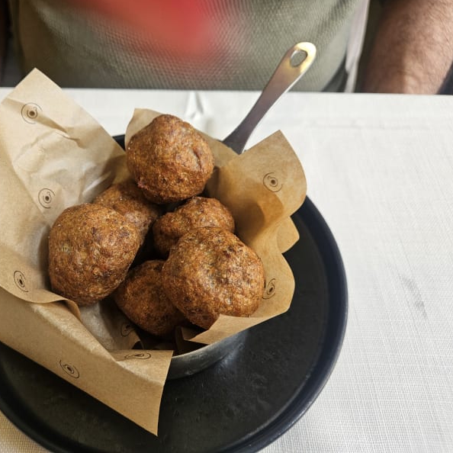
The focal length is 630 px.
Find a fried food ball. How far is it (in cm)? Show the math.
Pixel: (90, 252)
Edges: (69, 298), (110, 208)
Size in the image = √((110 − 69)² + (298 − 208)²) = 99 px
Actual size ≈ 6.3 cm
Depth = focal length × actual size / size in the image = 630 × 6.3 / 99 = 40.1 cm
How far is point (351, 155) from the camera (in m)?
0.553
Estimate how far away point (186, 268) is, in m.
0.384
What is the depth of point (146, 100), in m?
0.599
